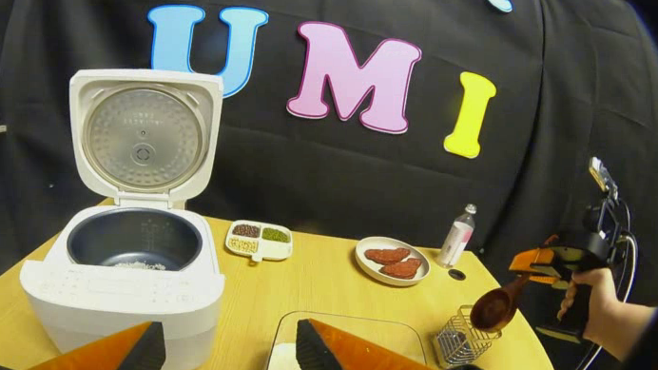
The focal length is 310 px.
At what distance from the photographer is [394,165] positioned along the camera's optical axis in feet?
2.87

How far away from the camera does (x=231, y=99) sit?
2.441 ft

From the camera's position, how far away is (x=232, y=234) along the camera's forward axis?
0.69 meters

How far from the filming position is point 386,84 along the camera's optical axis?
2.630 ft

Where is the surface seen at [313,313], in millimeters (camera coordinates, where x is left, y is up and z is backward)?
(14, -262, -510)

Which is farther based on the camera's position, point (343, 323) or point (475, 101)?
point (475, 101)

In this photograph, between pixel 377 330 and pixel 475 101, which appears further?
pixel 475 101

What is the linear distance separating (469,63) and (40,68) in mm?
1323

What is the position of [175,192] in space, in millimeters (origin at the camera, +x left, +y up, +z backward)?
(256, -15, -464)

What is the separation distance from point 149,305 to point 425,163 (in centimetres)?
83.7

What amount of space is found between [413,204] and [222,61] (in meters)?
0.72

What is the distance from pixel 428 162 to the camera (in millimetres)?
895

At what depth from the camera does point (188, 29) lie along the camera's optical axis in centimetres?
65.7

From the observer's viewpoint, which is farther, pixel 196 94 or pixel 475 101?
pixel 475 101

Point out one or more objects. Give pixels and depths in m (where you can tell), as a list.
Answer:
- dark pot [135, 243]: 0.438 m
- wire chopstick holder [461, 338]
- bottle [457, 235]: 0.765 m
- white rice cooker [125, 295]: 0.216 m
- wooden spoon [496, 306]

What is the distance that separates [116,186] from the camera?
41.6cm

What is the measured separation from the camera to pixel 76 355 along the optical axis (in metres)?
0.07

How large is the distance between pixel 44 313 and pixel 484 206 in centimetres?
116.3
